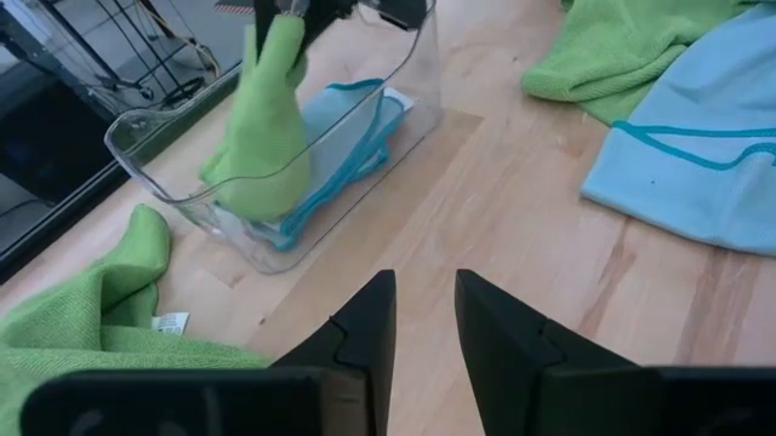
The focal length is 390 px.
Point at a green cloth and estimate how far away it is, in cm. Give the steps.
Pixel: (262, 144)
Opposite edges: (241, 216), (304, 25)
Size in the image = sqrt((304 - 241)^2 + (216 - 25)^2) = 201 px
Actual size: about 14.0 cm
Depth = focal length * actual size / size in the image = 390 * 14.0 / 201 = 27.2 cm
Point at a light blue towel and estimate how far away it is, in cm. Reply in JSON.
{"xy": [683, 173], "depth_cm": 26.6}
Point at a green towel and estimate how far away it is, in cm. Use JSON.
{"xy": [76, 328], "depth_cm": 26.4}
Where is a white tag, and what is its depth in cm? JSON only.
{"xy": [167, 322], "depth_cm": 30.9}
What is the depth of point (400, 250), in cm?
29.7
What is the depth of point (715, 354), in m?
0.20
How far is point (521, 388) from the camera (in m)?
0.07
